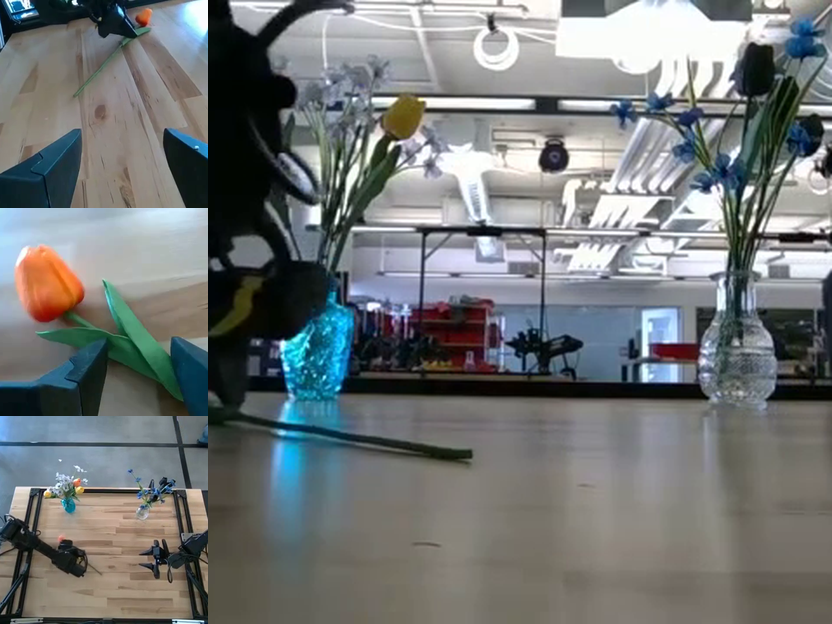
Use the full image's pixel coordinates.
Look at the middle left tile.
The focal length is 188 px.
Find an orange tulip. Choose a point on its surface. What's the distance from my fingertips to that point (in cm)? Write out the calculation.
Where the fingertips would meet: pixel (141, 346), depth ≈ 11.0 cm
Orange tulip: pixel (47, 281), depth ≈ 10.6 cm
Forward = object depth - fingertip depth = 10.6 - 11.0 = -0.4 cm
Right of the fingertips ≈ -5.4 cm
Down from the fingertips ≈ -3.7 cm
Total distance = sqrt(forward^2 + right^2 + down^2) = sqrt((-0.4)^2 + (-5.4)^2 + (-3.7)^2) = 6.6 cm
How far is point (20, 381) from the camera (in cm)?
11.6
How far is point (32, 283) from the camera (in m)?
0.104
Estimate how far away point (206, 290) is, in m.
0.127
